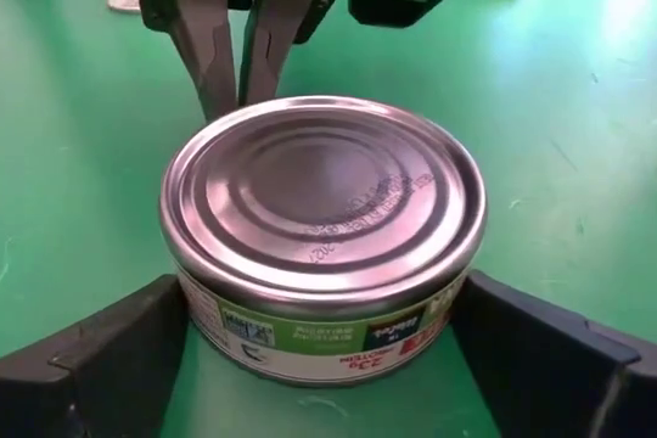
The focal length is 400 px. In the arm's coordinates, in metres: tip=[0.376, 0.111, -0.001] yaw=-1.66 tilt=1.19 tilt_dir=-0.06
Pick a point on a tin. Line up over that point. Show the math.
Tin: at (323, 237)
Going straight down, the gripper lands at: (321, 287)
Offset right in the picture ≈ 0.000 m
Offset up in the picture ≈ -0.011 m (as if seen from straight overhead; perspective puts the point's pixel above the landing spot)
Picture right, in the arm's axes = (cos(yaw), sin(yaw)) = (cos(-1.66), sin(-1.66)) = (-0.089, -0.996)
Picture up, in the arm's axes = (-sin(yaw), cos(yaw)) = (0.996, -0.089)
Move = offset right × picture right + offset up × picture up = 0.000 × (-0.089, -0.996) + (-0.011) × (0.996, -0.089) = (-0.011, 0.001) m
Goal = tip + move = (0.376, 0.111) + (-0.011, 0.001) = (0.365, 0.112) m
Length of the move = √((-0.011)² + 0.001²) = 0.011 m
Already lined up (within 0.02 m)? 0.011 < 0.02, so yes
